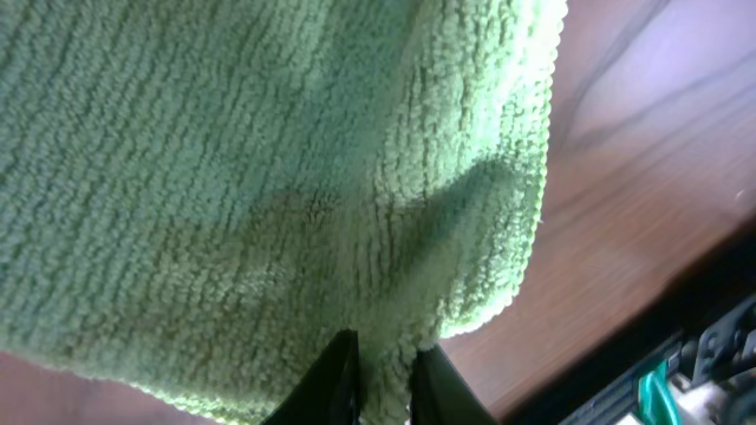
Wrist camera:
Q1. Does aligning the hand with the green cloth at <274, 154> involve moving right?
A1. No.

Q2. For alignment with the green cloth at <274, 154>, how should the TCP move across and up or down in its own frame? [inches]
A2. Left: 1.1 inches and up: 1.7 inches.

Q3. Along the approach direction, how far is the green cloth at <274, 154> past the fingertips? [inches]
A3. 1.0 inches.

